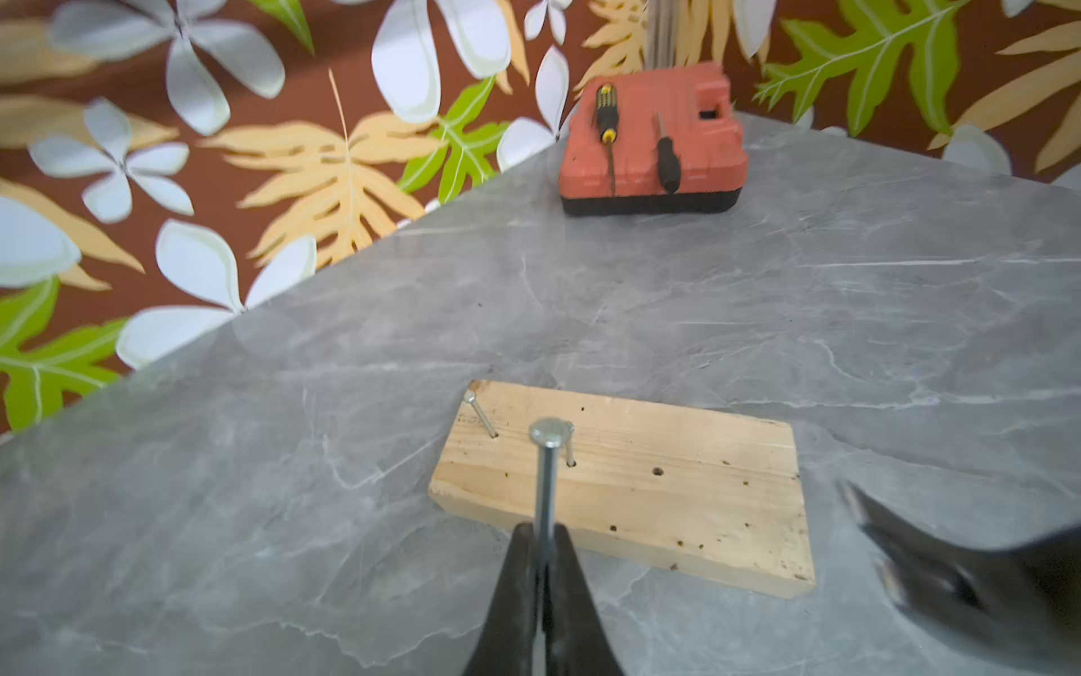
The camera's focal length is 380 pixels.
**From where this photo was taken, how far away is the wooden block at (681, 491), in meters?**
0.203 m

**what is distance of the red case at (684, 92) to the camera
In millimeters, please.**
473 mm

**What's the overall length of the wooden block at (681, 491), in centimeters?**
20.0 cm

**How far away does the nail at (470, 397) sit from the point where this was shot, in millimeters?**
262 mm

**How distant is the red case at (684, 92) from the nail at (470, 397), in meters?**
0.449 m

